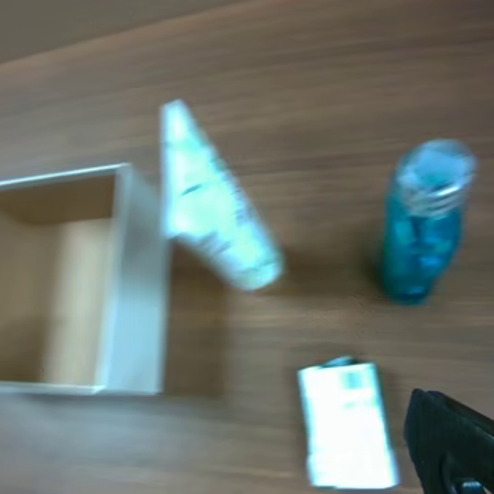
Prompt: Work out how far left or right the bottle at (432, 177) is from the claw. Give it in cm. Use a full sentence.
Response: Seen from the wrist camera, the bottle at (432, 177) is offset from the fingertips by 11.3 cm to the right.

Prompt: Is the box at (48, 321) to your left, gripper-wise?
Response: yes

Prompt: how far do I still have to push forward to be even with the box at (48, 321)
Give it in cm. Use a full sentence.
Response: Along the tool axis, the box at (48, 321) sits beyond the tool tip by 32.4 cm.

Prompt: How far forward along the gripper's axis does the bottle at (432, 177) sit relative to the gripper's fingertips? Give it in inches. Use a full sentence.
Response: Projected onto the approach axis, the distance from the fingertips to the bottle at (432, 177) comes to 5.6 in.

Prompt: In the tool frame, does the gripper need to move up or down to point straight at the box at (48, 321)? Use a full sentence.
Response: In the end effector's frame, the vertical direction toward the box at (48, 321) is down.

